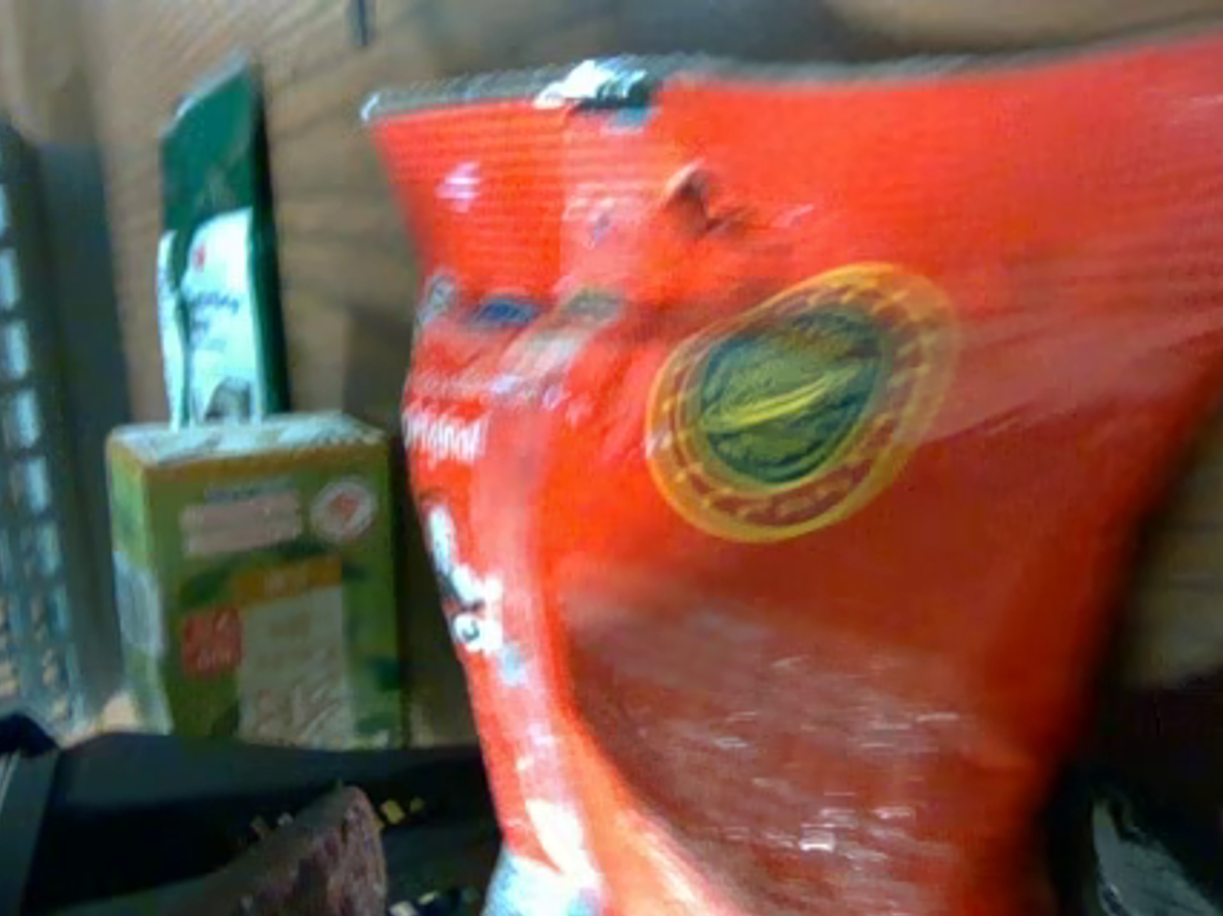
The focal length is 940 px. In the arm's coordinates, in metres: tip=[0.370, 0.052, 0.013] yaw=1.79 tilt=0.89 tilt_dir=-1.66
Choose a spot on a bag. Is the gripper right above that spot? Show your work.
Bag: pixel (845, 317)
Where the gripper would land: (714, 847)
Gap right in the picture ≈ 0.002 m
Gap up in the picture ≈ 0.054 m
Picture right, in the arm's axes = (cos(yaw), sin(yaw)) = (cos(1.79), sin(1.79)) = (-0.217, 0.976)
Picture up, in the arm's axes = (-sin(yaw), cos(yaw)) = (-0.976, -0.217)
Move = gap right × picture right + gap up × picture up = 0.002 × (-0.217, 0.976) + 0.054 × (-0.976, -0.217) = (-0.053, -0.010) m
Goal = tip + move = (0.370, 0.052) + (-0.053, -0.010) = (0.317, 0.042) m
Length of the move = √((-0.053)² + (-0.010)²) = 0.054 m
Lined up (within 0.02 m)? 0.054 ≥ 0.02, so no
